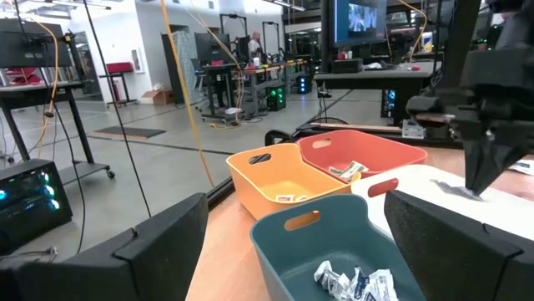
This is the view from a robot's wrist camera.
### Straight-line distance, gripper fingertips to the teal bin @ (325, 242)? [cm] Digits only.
25.4

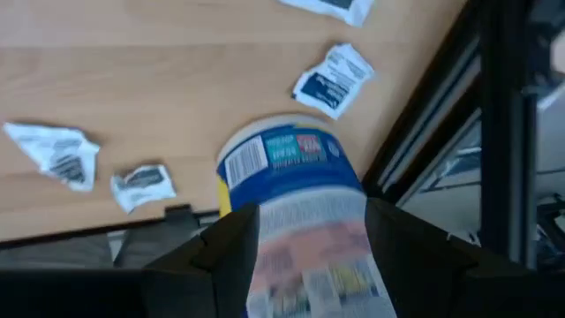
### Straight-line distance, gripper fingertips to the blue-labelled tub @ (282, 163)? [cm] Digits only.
7.2

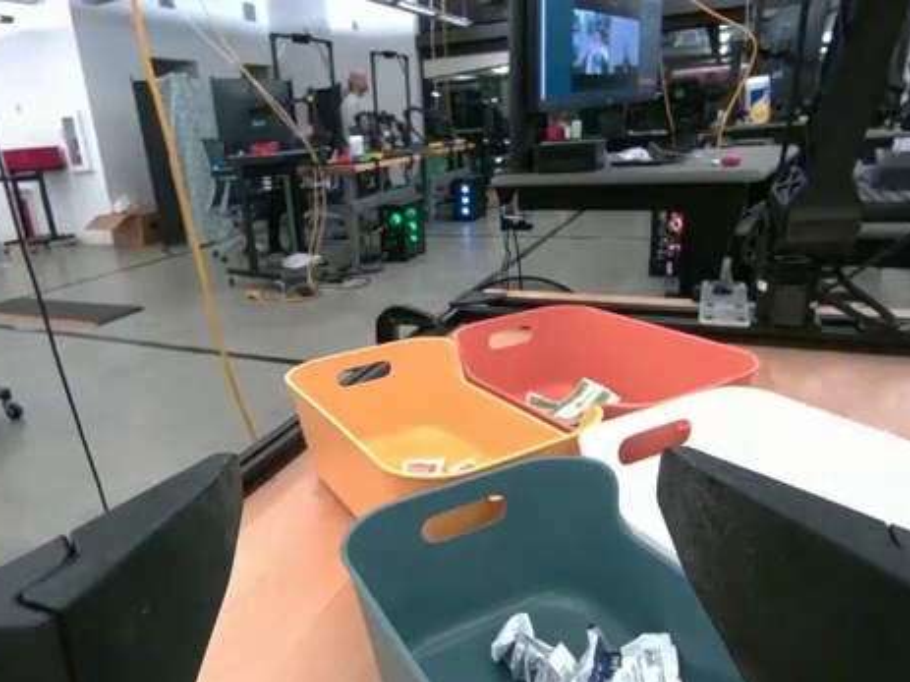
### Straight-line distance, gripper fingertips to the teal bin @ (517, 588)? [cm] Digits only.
25.8

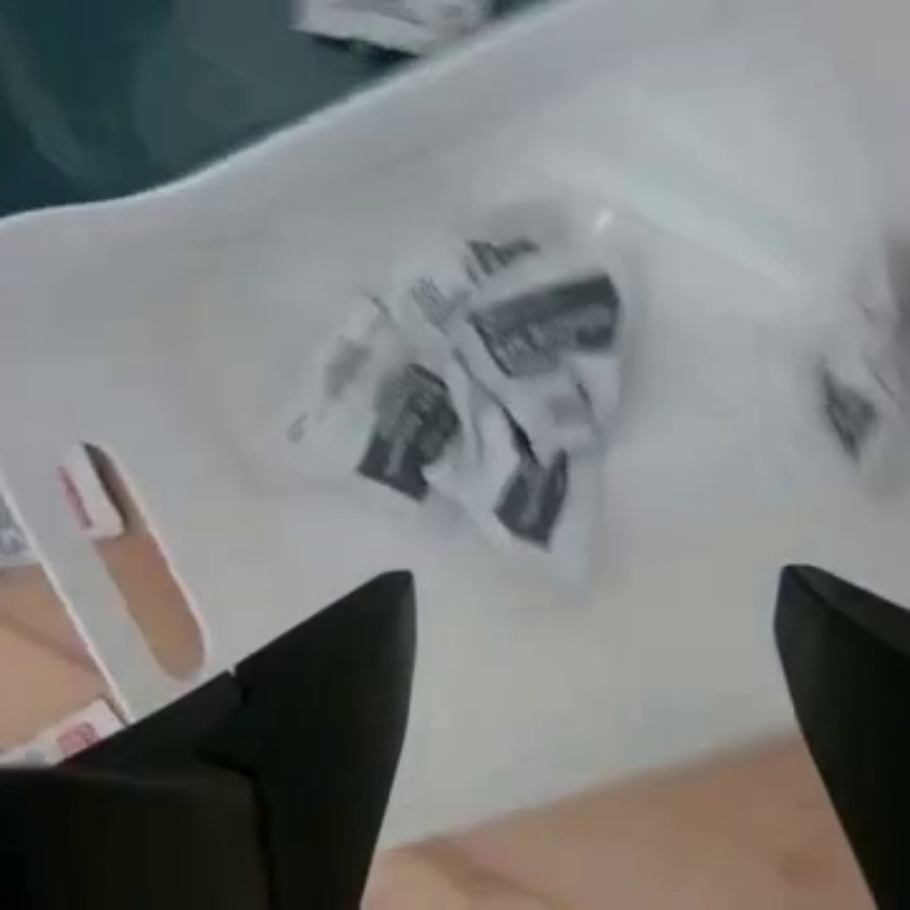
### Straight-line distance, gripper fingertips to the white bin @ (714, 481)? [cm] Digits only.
11.9

